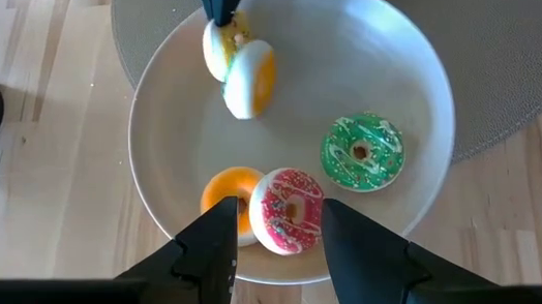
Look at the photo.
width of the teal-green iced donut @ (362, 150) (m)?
0.046 metres or so.

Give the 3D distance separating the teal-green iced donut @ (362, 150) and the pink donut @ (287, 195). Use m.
~0.057 metres

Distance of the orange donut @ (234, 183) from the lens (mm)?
It's 203 millimetres away.

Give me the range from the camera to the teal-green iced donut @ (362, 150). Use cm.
The depth is 20.2 centimetres.

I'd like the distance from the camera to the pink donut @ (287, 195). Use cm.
Its depth is about 18.2 centimetres.

